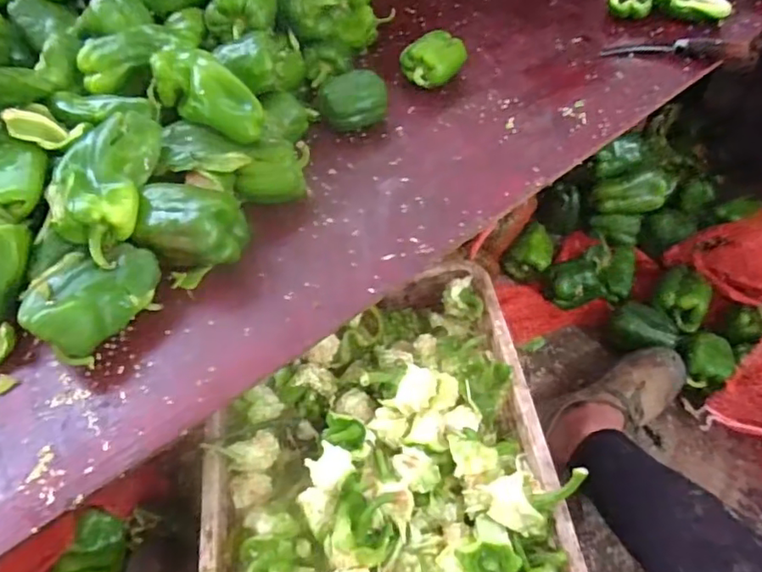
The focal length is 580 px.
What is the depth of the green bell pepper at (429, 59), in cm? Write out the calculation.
Edge pixels: (407, 79), (463, 41)
Actual span ≈ 10.0 cm
Span in the image = √((463 - 407)² + (79 - 41)²) = 68 px
Distance = focal length · actual span / span in the image = 580 · 10.0 / 68 = 85.3 cm
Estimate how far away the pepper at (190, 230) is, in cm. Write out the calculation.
Edge pixels: (131, 237), (249, 237)
Actual span ≈ 13.6 cm
Span in the image = 249 - 131 = 118 px
Distance = focal length · actual span / span in the image = 580 · 13.6 / 118 = 66.8 cm
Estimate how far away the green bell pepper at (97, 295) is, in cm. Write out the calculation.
Edge pixels: (37, 338), (147, 249)
Actual span ≈ 15.1 cm
Span in the image = √((147 - 37)² + (338 - 249)²) = 141 px
Distance = focal length · actual span / span in the image = 580 · 15.1 / 141 = 62.1 cm
